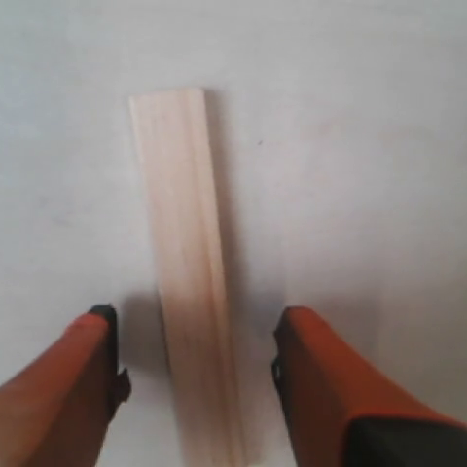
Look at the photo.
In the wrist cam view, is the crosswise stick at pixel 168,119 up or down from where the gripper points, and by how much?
up 5.3 centimetres

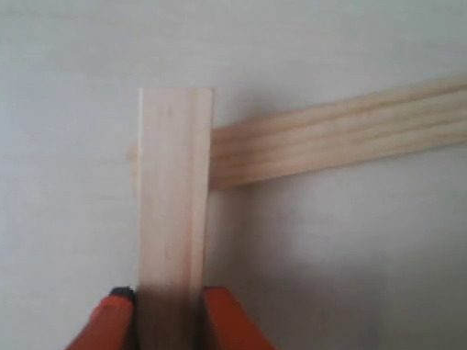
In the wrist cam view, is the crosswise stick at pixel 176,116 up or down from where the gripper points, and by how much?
up 5.4 centimetres

